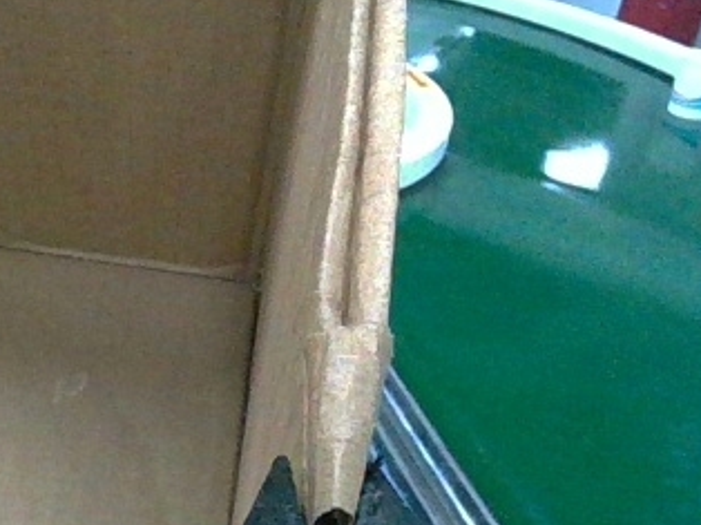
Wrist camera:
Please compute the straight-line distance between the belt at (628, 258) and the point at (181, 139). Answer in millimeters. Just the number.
733
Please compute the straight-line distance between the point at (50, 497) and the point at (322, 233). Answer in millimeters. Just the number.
195
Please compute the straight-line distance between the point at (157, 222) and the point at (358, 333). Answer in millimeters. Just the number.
227
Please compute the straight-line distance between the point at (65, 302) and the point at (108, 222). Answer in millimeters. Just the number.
34
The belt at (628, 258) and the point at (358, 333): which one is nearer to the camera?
point at (358, 333)
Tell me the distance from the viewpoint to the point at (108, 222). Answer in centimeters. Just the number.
31.7
